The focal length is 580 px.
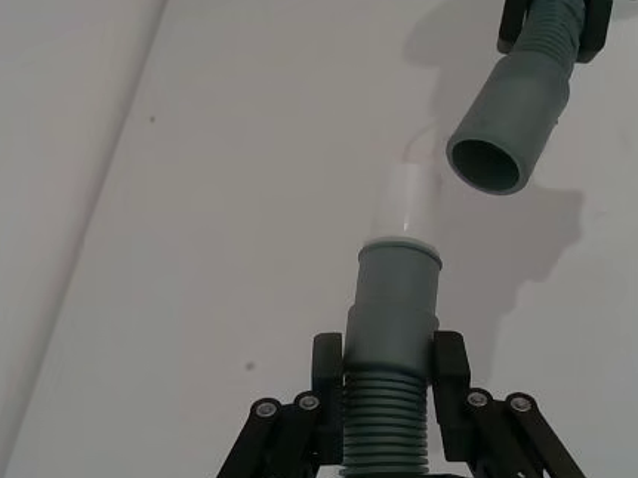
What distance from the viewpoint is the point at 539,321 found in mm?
275

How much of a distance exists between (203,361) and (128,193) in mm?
179

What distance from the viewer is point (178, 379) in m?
0.317

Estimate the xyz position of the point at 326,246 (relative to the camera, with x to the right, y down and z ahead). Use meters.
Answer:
(0.005, 0.005, 0.351)

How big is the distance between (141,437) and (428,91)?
293 millimetres

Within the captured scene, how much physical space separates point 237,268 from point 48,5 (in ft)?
0.962

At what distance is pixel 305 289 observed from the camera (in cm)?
33.3

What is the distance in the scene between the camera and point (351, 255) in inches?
13.40

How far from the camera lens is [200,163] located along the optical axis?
1.462ft

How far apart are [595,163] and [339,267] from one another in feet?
0.525

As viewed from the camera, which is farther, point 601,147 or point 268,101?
point 268,101

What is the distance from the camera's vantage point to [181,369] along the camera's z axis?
321mm

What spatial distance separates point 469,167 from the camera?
0.598 ft

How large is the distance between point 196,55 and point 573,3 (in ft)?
1.377

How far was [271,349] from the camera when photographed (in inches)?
12.28

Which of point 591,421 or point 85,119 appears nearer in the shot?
point 591,421

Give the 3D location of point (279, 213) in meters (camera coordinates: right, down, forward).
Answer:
(-0.025, -0.016, 0.383)

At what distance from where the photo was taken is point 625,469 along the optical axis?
0.219 m

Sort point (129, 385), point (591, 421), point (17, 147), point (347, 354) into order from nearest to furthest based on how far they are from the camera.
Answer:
point (347, 354)
point (591, 421)
point (129, 385)
point (17, 147)

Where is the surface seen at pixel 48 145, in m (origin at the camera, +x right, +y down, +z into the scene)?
(-0.210, -0.072, 0.478)

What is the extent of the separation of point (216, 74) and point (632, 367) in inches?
16.17

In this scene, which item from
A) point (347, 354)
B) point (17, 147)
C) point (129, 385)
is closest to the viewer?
point (347, 354)

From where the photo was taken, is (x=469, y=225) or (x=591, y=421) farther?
(x=469, y=225)
